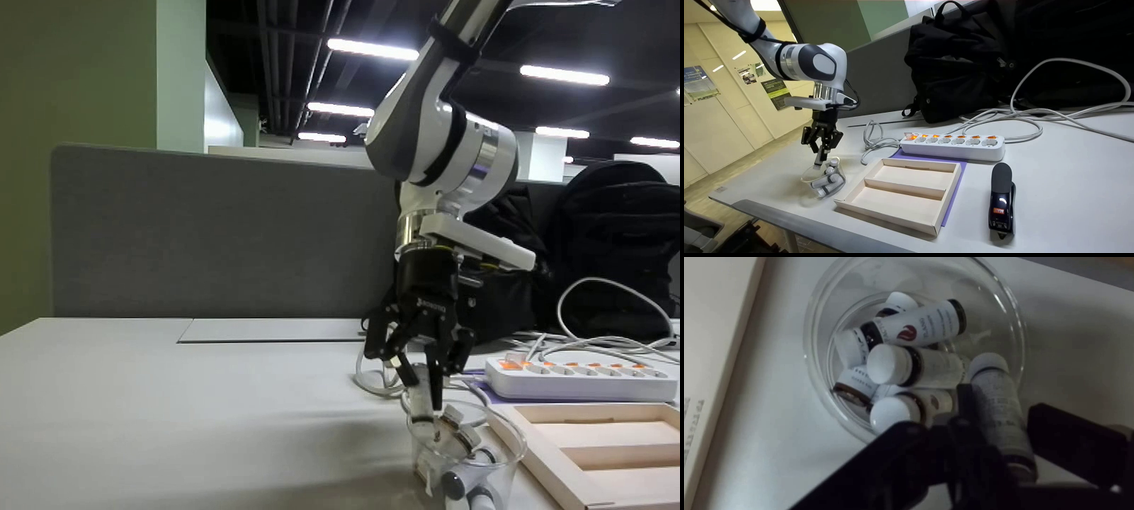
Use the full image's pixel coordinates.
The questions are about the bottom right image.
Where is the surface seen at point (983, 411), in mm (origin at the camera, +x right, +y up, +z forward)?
(33, -12, 151)

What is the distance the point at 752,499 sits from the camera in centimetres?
21.8

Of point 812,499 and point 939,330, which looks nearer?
point 812,499

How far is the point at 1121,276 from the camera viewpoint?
303 millimetres

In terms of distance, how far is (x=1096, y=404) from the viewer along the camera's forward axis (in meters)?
0.28

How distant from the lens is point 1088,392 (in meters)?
0.28

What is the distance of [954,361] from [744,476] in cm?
14.4

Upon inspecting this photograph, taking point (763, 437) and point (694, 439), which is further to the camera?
point (763, 437)

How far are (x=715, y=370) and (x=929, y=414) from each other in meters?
0.12

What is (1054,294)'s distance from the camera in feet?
0.93

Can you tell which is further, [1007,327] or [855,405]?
[1007,327]

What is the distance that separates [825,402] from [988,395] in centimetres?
11.6

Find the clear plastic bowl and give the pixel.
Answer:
[1012,307]

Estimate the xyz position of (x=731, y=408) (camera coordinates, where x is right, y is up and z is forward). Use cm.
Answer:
(-10.7, -1.5, 22.1)

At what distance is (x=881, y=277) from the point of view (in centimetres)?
24.6

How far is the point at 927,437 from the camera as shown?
0.407 ft

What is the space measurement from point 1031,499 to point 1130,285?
307 millimetres

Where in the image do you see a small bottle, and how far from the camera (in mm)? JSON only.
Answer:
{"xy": [1004, 419], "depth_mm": 143}

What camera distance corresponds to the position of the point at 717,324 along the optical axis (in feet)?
0.64
